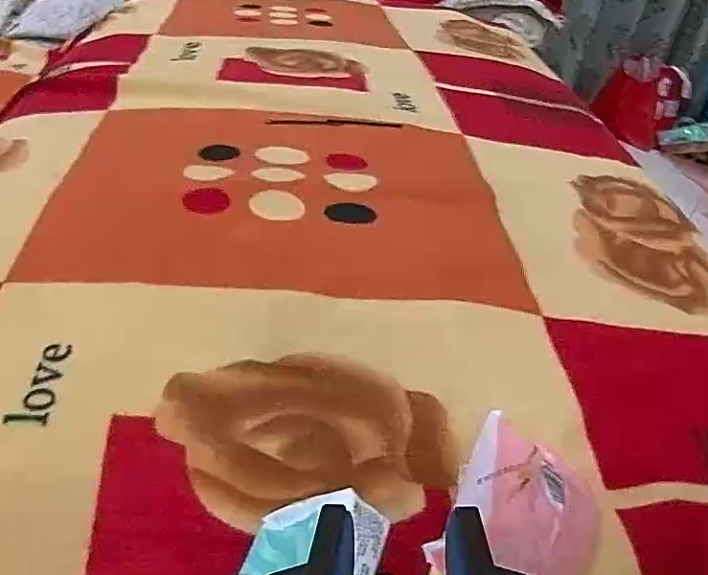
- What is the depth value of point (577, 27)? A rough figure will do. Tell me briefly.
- 78 inches from the camera.
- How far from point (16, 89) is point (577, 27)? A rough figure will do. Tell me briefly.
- approx 75 inches
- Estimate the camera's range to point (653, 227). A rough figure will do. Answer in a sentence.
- Point (653, 227) sits about 19 inches away.
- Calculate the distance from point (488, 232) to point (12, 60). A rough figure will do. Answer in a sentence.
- It comes to 37 inches.
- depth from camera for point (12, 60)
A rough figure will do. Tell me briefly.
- 35 inches.
